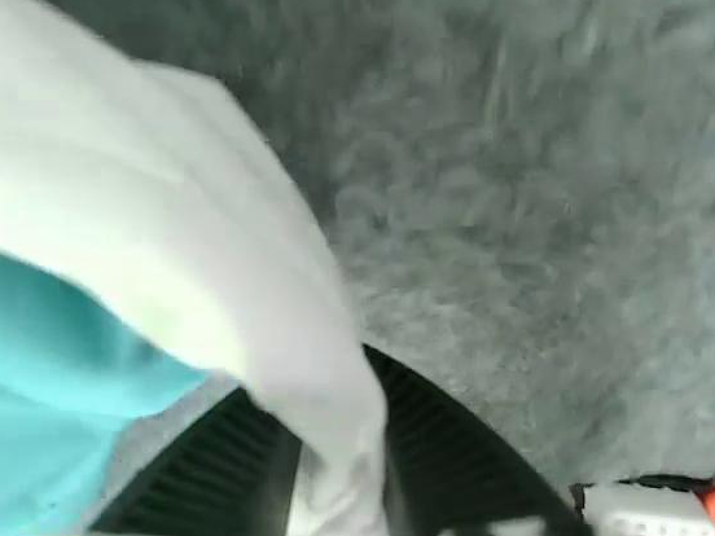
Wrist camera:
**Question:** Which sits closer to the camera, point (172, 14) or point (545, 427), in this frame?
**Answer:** point (172, 14)

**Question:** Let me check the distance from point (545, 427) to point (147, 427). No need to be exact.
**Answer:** 0.14 meters

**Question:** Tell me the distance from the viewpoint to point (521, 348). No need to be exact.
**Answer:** 0.20 meters

